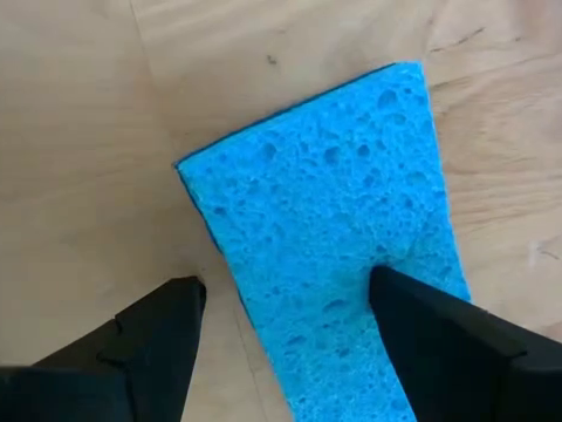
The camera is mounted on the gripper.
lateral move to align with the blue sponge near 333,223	1.2 cm to the right
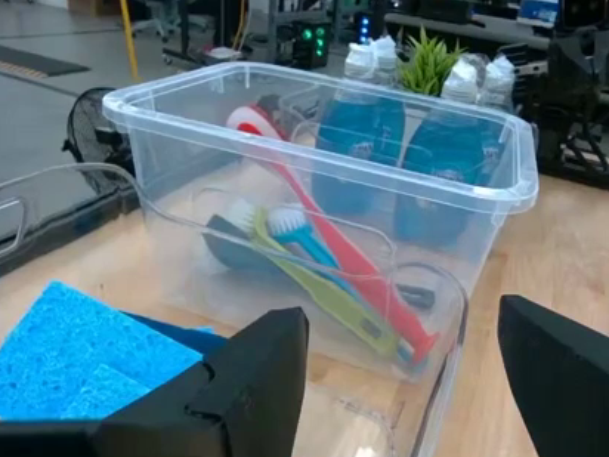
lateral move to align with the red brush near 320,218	3.1 cm to the left
